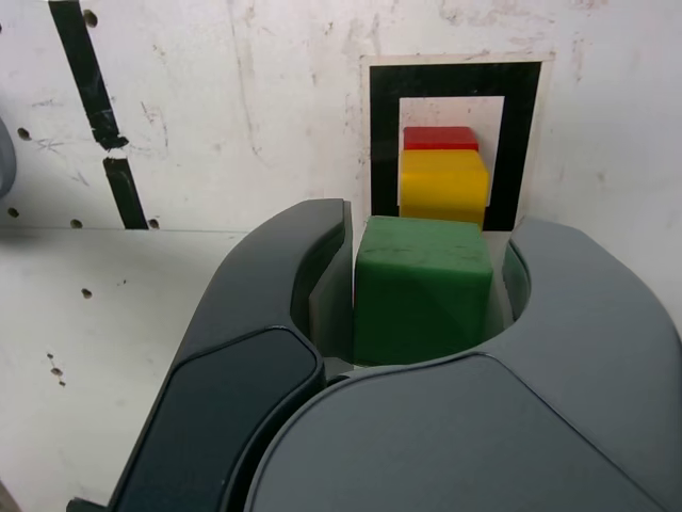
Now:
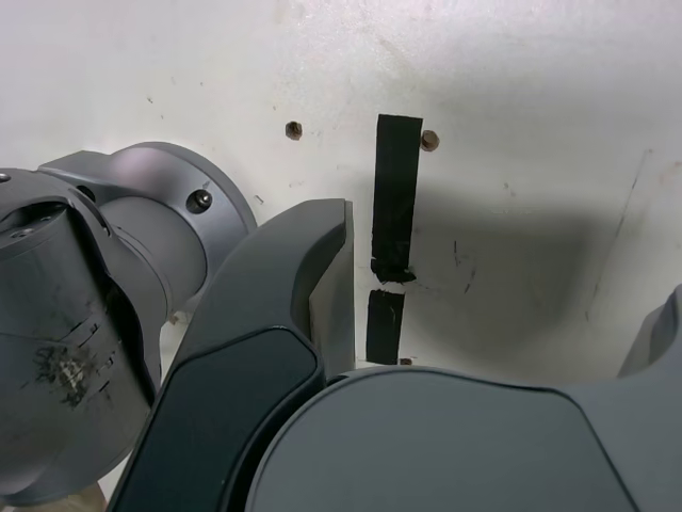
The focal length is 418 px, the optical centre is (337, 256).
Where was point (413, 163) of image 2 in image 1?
[88, 40]
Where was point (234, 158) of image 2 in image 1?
out of view
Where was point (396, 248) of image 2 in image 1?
[105, 116]
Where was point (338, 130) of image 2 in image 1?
[25, 18]
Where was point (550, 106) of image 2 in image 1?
out of view
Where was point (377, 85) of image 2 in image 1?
out of view
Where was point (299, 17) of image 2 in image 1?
out of view
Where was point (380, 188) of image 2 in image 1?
[74, 65]
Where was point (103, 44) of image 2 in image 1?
out of view
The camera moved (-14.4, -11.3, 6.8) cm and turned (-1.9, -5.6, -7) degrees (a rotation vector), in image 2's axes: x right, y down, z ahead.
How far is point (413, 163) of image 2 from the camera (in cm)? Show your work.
Same point in image 1: (88, 40)
Lens distortion: small
Corrected for the turn = (88, 40) rotated by (1.9, 5.6, 7) degrees = (164, 8)
Parallax in x = 164 − 413 = -249 px
Pixels from centre = 164 − 337 = -173 px
Depth = (focal length × move right − pixels from centre × move ahead) / parallax = (418 × (-14.4) − (-173) × 6.8) / (-249) = (-6019.2 − (-1176.4)) / (-249) = -4842.8 / (-249) = 19.4 cm
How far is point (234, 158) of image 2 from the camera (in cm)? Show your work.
Same point in image 1: out of view, so can't triangulate
Depth ≈ 21.1 cm
